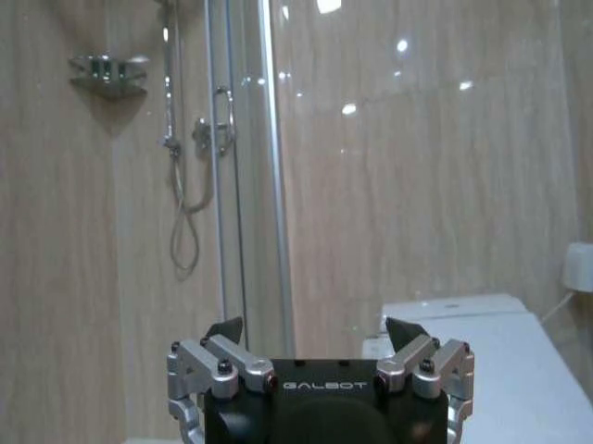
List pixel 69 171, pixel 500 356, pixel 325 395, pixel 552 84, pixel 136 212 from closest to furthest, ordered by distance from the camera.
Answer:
pixel 325 395 → pixel 500 356 → pixel 552 84 → pixel 69 171 → pixel 136 212

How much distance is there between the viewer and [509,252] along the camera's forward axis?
1.127m

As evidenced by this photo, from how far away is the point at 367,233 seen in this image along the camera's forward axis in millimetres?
1252

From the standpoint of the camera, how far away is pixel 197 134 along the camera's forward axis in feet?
4.573

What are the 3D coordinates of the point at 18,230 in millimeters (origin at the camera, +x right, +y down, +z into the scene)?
(-1044, 17, 1103)

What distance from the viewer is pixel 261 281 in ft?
4.401

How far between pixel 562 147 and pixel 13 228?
2.015 meters

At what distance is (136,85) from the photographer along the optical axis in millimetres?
1485

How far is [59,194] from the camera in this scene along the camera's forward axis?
4.142 feet

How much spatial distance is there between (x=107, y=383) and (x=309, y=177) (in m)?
1.204

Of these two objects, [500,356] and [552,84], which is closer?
[500,356]

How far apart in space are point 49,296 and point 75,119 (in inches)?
23.57

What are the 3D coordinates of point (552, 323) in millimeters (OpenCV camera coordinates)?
(912, 268, 1082)

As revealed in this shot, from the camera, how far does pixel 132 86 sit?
4.850ft

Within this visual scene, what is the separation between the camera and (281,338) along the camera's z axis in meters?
1.309

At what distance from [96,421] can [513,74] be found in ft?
6.760

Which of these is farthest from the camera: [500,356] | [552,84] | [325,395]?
[552,84]

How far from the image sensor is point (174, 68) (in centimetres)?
146.8

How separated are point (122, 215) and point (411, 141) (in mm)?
1403

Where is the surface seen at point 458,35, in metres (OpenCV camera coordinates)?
(0.625, -0.564, 1.190)

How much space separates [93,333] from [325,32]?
57.34 inches

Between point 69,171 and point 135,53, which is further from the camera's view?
point 135,53

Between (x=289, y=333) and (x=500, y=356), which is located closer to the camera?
(x=500, y=356)
